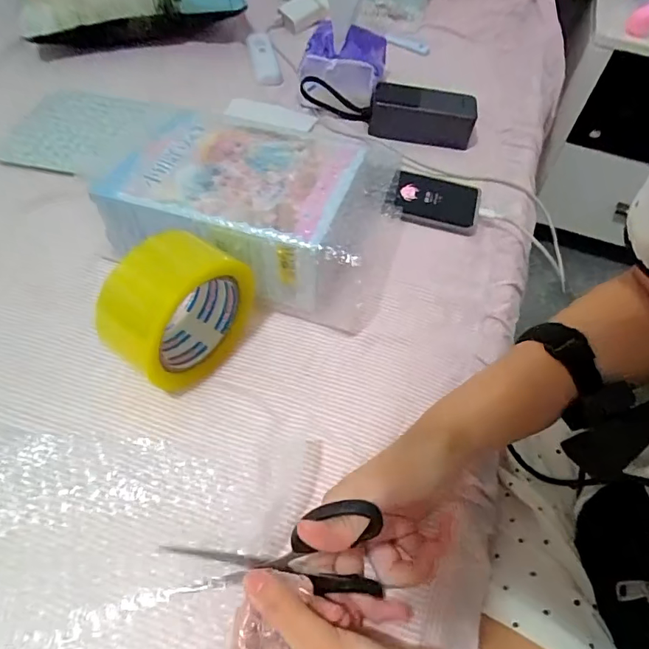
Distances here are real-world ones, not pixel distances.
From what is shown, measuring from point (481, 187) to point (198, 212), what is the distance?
34.0 centimetres

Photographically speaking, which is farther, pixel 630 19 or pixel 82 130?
pixel 630 19

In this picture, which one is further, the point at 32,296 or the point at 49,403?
the point at 32,296

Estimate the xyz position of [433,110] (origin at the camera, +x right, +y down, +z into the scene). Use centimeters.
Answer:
(13.7, -26.8, 57.2)

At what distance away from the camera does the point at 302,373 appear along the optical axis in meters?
0.375

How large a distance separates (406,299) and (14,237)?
0.392 metres

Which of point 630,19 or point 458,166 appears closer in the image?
point 458,166

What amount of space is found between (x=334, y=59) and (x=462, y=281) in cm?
32.9

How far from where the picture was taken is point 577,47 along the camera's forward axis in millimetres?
910

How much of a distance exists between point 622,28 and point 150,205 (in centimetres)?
95.0

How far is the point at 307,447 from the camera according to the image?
33.2cm

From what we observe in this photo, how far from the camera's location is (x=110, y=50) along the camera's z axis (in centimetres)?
66.9

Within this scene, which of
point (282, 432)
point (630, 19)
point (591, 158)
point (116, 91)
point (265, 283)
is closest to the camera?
point (282, 432)

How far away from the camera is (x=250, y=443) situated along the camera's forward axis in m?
0.331

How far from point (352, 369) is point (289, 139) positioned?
0.743 feet

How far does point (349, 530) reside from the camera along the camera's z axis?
228mm

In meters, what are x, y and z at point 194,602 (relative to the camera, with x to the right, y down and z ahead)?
(-0.073, 0.155, 0.254)

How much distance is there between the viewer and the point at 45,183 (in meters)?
0.503

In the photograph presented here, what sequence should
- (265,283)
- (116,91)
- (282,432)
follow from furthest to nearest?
(116,91) → (265,283) → (282,432)

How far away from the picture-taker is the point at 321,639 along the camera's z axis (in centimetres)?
22.5

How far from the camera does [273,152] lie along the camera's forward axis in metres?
0.416

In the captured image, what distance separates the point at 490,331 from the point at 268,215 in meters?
0.233

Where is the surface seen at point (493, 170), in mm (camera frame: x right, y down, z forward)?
(214, -194, 575)
